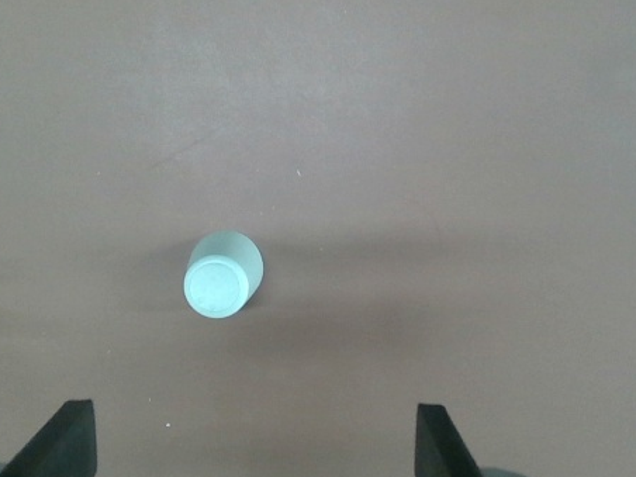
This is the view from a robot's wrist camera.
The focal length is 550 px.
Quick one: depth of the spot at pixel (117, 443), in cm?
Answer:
Around 57.7 centimeters.
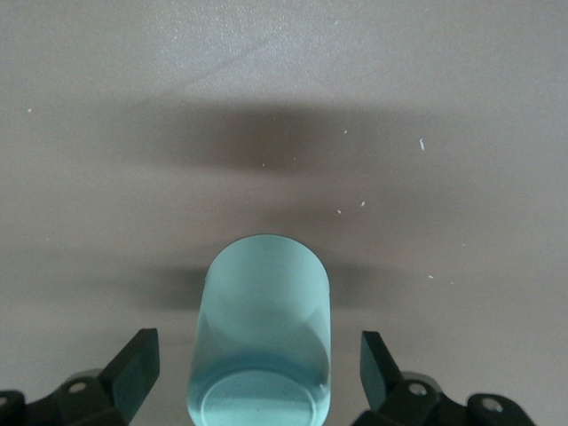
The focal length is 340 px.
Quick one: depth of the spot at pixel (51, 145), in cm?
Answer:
Around 17.4 centimeters.
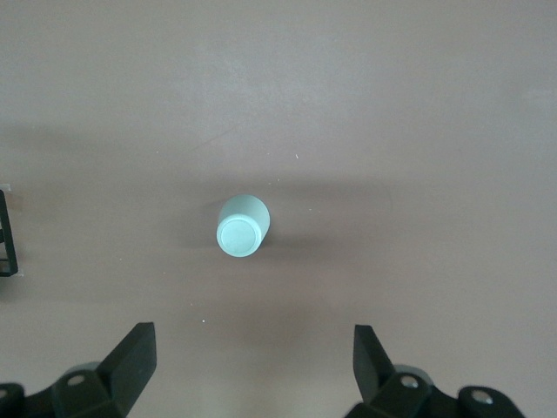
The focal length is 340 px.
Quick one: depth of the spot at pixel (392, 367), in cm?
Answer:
Around 11.6 centimeters.
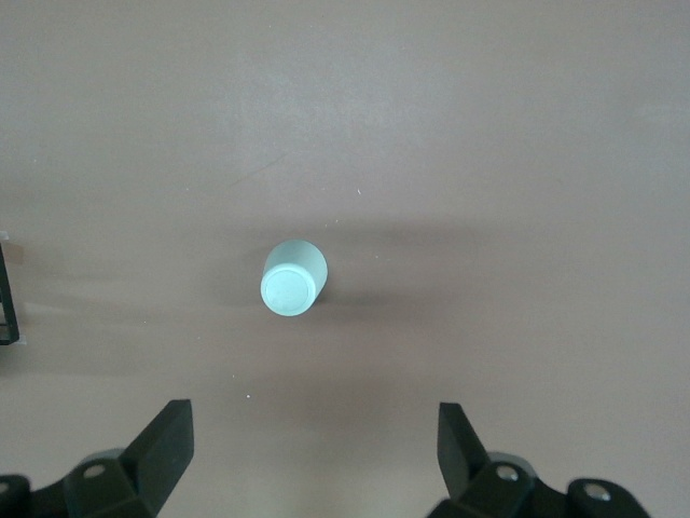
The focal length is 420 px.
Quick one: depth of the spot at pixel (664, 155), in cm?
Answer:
Around 48.3 centimeters.
